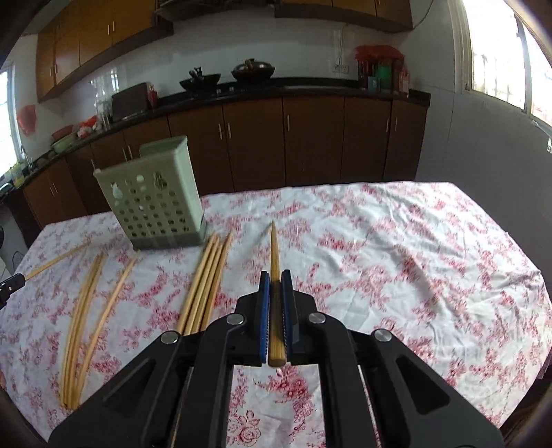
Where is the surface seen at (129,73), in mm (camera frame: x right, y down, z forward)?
(-1357, -1401, 1248)

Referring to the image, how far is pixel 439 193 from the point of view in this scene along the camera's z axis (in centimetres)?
38.6

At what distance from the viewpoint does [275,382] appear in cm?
14.6

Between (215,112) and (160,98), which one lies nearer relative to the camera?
(215,112)

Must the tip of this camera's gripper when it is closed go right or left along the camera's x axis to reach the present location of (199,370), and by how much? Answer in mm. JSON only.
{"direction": "left", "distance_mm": 22}

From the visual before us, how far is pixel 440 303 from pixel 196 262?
310 mm

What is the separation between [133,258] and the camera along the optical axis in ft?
0.876

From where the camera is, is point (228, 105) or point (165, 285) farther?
point (228, 105)

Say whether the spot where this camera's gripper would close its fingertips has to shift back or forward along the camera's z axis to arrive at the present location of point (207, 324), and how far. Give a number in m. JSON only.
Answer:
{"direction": "forward", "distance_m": 0.062}

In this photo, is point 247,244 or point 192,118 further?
point 192,118

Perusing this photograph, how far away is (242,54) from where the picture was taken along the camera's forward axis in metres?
1.336

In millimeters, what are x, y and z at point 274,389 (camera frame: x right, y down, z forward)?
(-1, 140, 140)

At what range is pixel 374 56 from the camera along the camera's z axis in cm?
119.3

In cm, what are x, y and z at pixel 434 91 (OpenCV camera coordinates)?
(119.4, -99.6, 101.9)

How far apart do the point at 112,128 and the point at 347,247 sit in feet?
5.656

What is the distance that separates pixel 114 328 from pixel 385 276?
0.334 meters

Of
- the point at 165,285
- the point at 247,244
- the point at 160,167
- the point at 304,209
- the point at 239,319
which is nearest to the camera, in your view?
the point at 239,319

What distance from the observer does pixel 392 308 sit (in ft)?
0.626

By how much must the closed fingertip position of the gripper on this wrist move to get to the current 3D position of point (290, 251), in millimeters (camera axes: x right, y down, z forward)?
(18, -1, 145)

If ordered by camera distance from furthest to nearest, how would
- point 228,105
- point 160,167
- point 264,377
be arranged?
point 228,105 > point 160,167 > point 264,377

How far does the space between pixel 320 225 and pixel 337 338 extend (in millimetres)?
259

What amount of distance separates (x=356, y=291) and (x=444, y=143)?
1.587 m

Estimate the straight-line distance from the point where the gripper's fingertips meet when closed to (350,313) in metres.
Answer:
0.114

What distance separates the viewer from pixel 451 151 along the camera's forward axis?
41.55 inches

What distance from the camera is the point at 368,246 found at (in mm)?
272

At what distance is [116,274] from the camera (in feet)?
0.799

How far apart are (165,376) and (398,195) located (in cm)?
43.7
